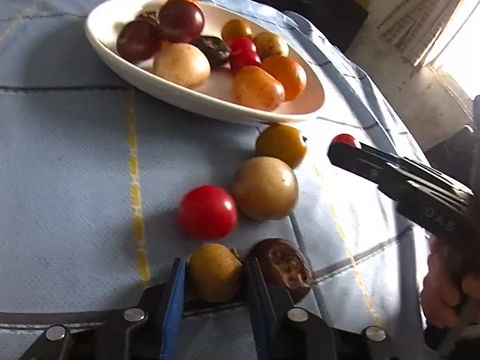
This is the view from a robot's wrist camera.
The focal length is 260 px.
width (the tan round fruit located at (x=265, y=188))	4 centimetres
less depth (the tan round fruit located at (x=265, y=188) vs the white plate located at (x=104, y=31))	the tan round fruit
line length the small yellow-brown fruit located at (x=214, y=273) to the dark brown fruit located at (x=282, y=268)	4 centimetres
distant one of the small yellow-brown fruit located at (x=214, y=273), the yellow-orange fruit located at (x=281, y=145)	the yellow-orange fruit
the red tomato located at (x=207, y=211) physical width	3 centimetres
